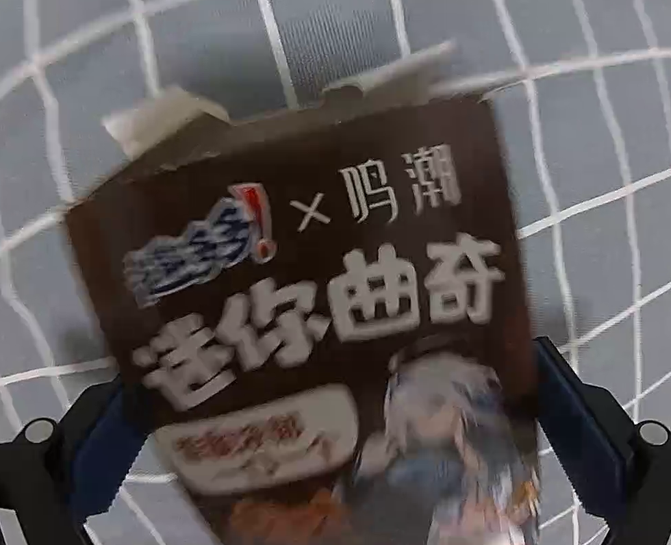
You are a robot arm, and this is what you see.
Operator: Which is closer to where the photo was taken from, the point at (314,50) or the point at (367,317)?
Robot: The point at (367,317).
Operator: Report the depth value at the brown cookie box at (321,328).
Robot: About 79mm.
Operator: For this image, is the point at (575,166) less than 200mm away from the camera? Yes or no?
Robot: Yes.
Operator: If I drew a straight line from the point at (413,418) to the brown cookie box at (321,328), how long would it be?
Robot: About 29mm.
Operator: Find the depth of the point at (522,367).
Robot: About 89mm.
Operator: What's farther from the viewpoint: the point at (179,509) or the point at (413,418)?
Robot: The point at (179,509).
